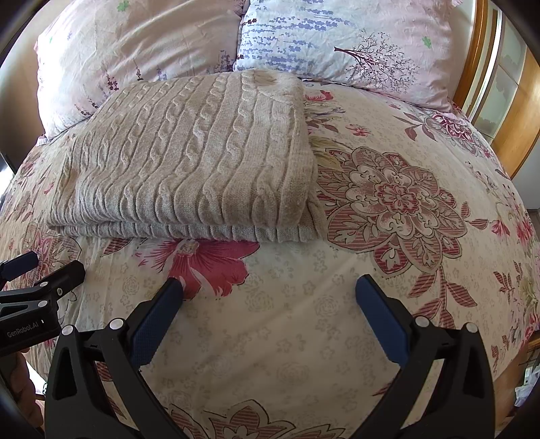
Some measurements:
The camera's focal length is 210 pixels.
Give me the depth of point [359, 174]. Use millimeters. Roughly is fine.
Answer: 152
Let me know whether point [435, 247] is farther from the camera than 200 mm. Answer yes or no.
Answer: no
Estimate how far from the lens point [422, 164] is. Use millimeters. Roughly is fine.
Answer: 165
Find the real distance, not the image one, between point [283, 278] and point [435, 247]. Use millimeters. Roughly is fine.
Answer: 113
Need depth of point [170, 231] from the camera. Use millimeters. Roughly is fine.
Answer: 114
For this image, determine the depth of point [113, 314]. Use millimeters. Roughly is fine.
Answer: 93
